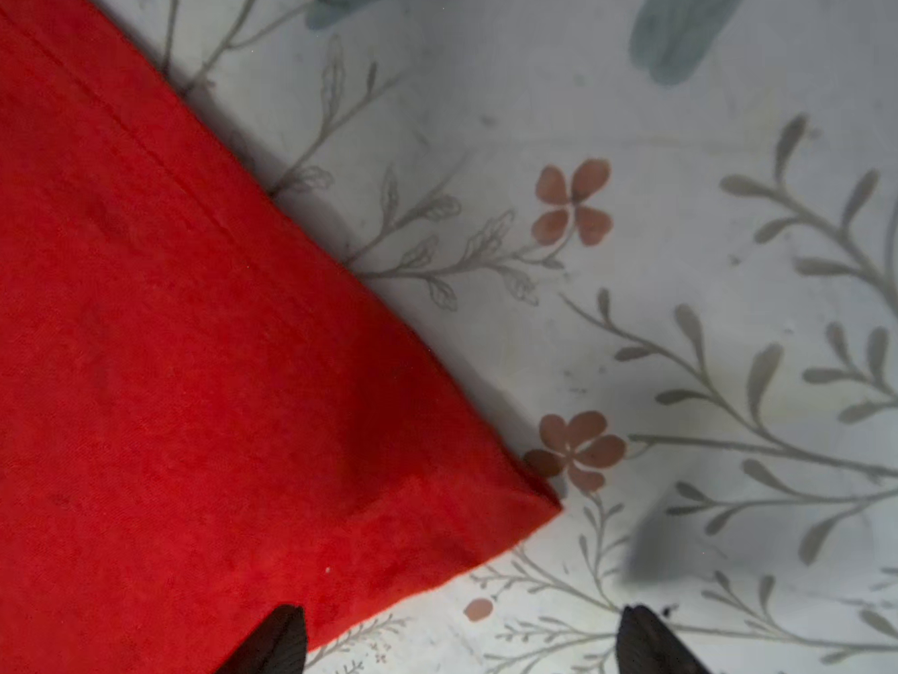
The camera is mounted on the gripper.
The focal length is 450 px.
* **the red cloth seen at (157, 437) forward separation from fingertips along the tool axis:** 4.2 cm
